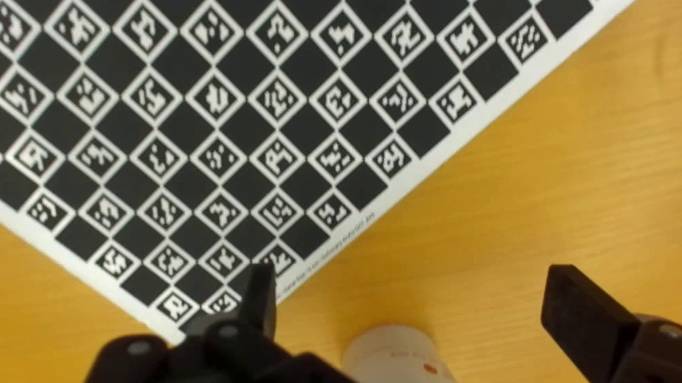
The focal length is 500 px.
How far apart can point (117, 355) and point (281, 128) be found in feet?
0.501

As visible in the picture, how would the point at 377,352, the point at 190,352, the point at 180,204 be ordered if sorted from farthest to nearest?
the point at 377,352 → the point at 180,204 → the point at 190,352

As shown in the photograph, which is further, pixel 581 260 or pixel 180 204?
pixel 581 260

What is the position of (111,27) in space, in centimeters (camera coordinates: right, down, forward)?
(-9.8, -7.0, 21.3)

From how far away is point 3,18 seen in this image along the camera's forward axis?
0.676 ft

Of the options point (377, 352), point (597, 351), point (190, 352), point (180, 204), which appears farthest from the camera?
point (377, 352)

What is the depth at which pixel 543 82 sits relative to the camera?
250 millimetres

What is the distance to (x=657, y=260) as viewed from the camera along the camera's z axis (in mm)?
289

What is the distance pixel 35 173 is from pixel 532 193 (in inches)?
9.78

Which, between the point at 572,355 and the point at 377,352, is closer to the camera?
the point at 572,355

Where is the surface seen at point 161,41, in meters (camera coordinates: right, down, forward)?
(-0.078, -0.065, 0.217)

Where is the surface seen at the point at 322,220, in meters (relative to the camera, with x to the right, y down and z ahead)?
(-0.010, 0.015, 0.259)

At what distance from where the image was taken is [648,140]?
0.265 m

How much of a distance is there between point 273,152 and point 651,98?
18.7 cm

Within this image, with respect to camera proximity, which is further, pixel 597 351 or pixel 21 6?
pixel 21 6

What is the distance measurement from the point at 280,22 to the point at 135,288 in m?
0.156

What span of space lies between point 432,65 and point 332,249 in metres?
0.105

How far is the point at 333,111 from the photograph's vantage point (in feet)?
0.779

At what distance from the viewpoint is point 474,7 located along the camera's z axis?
22.7 centimetres

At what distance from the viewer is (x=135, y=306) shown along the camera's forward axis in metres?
0.266

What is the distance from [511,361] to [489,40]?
19.2 cm

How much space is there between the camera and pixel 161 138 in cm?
23.3

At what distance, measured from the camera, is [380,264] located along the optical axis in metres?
0.279
